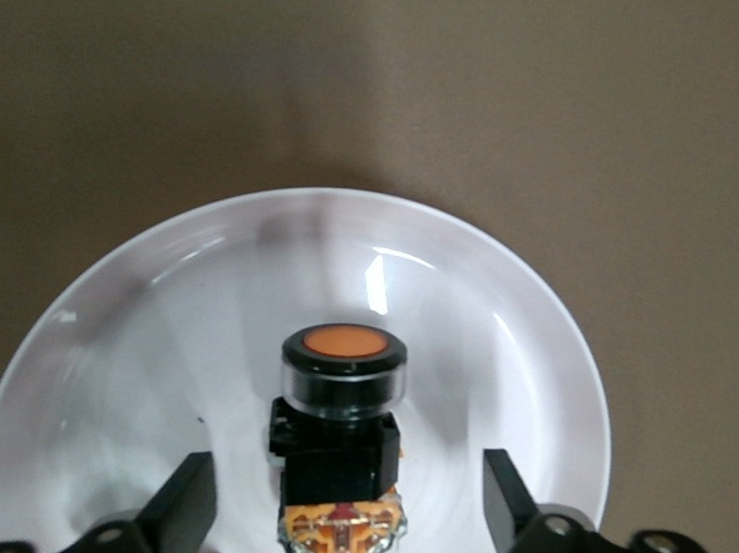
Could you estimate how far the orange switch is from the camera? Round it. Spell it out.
Five inches.
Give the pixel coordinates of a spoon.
Not in the image.
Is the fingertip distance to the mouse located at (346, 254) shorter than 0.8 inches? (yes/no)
Not in frame.
